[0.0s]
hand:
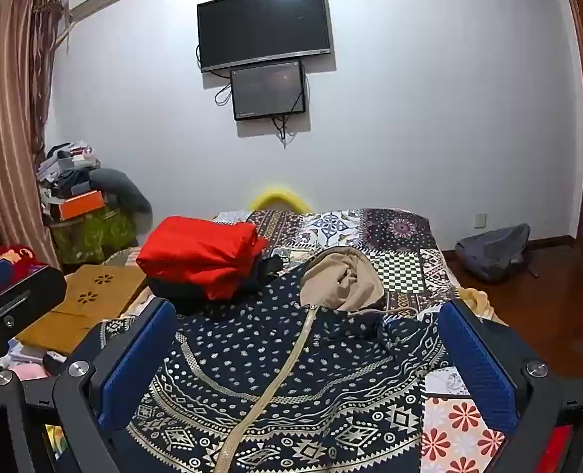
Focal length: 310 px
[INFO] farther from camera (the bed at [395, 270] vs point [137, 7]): Point [137, 7].
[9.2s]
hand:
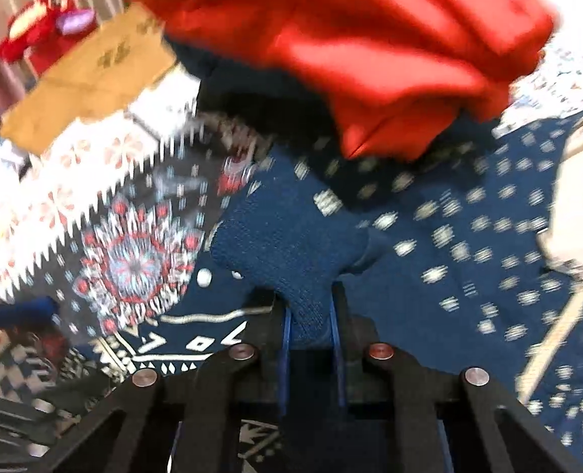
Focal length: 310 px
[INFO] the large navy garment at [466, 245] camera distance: 18.4cm.
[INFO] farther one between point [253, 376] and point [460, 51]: Point [460, 51].
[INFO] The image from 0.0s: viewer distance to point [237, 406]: 34.8cm.
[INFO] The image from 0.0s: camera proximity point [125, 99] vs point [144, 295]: Point [144, 295].
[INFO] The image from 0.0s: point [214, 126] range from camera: 168.4cm.
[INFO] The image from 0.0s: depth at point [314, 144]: 165.6cm.
